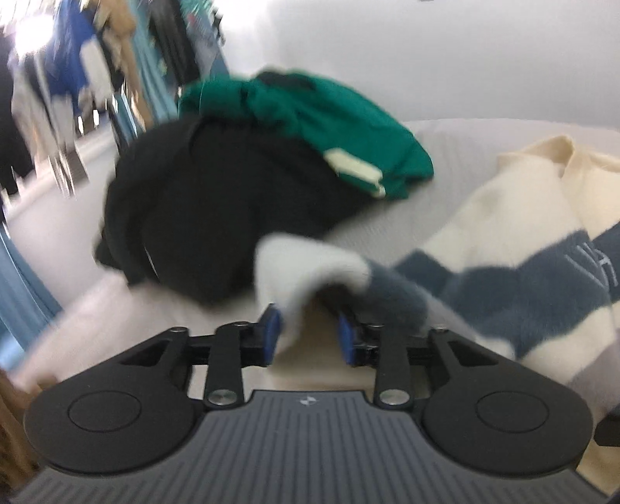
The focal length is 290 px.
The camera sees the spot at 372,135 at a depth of 37.7cm.
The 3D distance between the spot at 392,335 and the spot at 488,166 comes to 46.3cm.
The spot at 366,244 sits 35.8cm from the camera.
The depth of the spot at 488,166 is 42.3cm.
